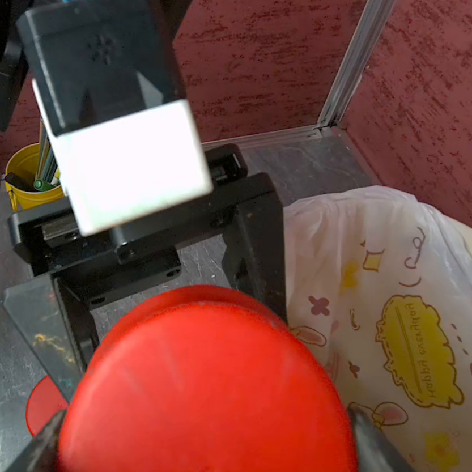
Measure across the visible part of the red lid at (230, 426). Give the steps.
Actual size: about 5.9 cm
Edges: (63, 426), (349, 426)
Size in pixels = 349 - 63 = 286 px
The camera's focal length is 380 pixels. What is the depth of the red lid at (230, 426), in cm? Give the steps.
Depth = focal length * actual size / size in pixels = 380 * 5.9 / 286 = 7.8 cm
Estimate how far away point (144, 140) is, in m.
0.080
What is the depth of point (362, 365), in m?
0.386
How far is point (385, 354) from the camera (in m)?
0.376
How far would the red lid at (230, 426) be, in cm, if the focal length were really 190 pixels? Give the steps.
Depth = focal length * actual size / size in pixels = 190 * 5.9 / 286 = 3.9 cm
